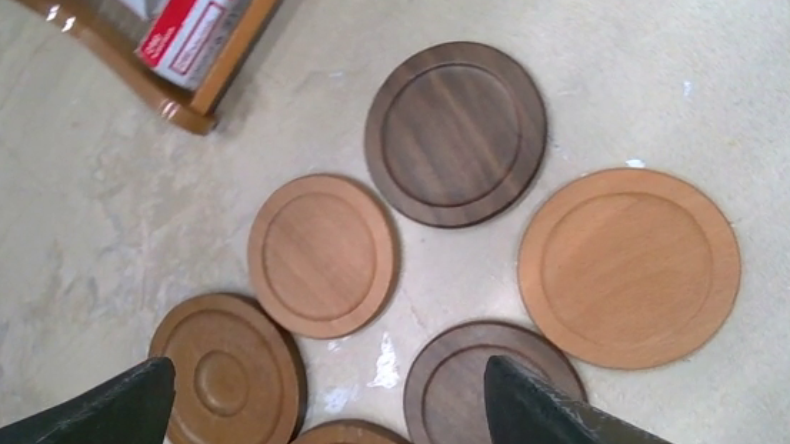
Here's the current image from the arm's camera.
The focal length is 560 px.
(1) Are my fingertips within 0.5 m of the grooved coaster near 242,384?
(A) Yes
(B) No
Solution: A
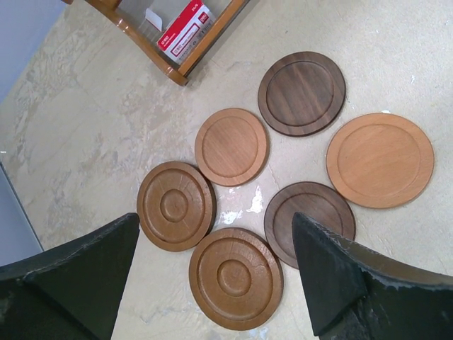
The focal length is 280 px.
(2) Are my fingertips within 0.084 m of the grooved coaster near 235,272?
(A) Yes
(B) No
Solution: B
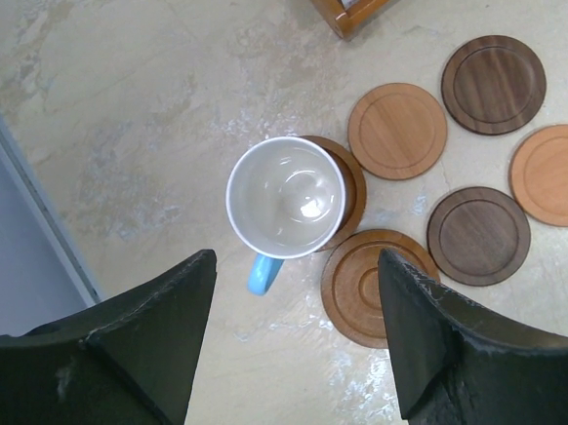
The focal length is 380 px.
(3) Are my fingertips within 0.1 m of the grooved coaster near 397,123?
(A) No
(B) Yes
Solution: A
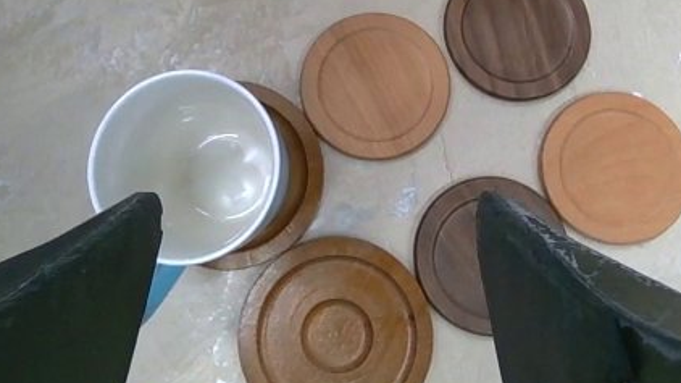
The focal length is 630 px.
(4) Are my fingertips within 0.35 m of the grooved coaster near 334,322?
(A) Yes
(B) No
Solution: A
